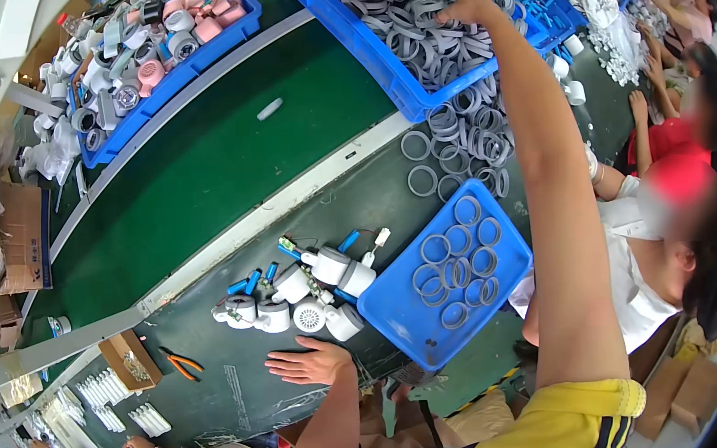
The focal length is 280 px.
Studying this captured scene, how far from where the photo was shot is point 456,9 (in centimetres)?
32.3

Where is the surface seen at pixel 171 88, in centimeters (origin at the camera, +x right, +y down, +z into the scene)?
(-41.6, -30.2, 47.3)

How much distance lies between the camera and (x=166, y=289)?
514 mm

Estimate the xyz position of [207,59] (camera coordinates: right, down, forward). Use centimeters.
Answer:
(-33.0, -36.5, 47.6)

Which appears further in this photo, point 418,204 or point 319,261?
point 418,204

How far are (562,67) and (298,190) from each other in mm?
754

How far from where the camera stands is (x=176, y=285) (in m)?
0.513

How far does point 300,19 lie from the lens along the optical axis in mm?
508

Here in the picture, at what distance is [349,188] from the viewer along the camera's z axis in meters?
0.532

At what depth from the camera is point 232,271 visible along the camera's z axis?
0.516 meters

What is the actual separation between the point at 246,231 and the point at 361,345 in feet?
1.071

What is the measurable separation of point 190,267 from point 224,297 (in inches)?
4.06

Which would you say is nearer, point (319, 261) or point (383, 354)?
point (319, 261)

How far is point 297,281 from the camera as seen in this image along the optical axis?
479 millimetres

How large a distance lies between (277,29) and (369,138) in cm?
34.2

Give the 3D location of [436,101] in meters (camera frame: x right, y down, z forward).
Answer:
(0.133, -0.202, 0.424)

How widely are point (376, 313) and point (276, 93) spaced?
47.3cm

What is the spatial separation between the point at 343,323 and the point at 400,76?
440 mm

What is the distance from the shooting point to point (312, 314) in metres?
0.482

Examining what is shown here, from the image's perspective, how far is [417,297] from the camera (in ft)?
1.706
